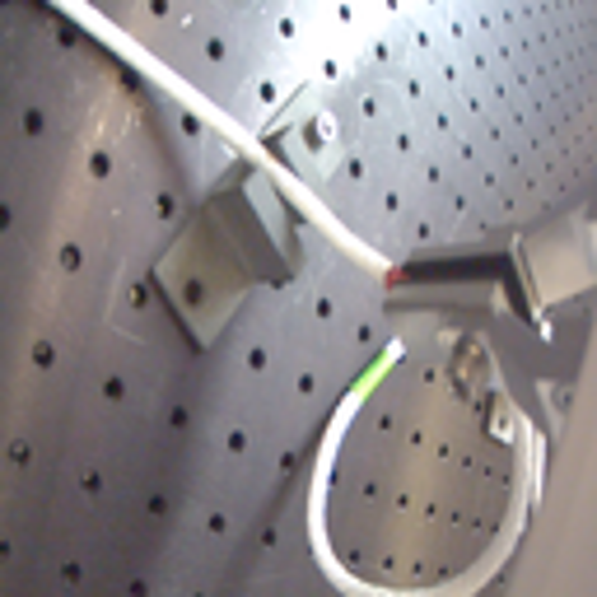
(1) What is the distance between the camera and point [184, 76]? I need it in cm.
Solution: 16.0 cm
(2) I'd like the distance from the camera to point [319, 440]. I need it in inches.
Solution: 7.7 in
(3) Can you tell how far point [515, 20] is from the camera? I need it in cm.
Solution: 29.9 cm
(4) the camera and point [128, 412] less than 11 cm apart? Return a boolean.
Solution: False
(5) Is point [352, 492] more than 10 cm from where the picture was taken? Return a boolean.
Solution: True
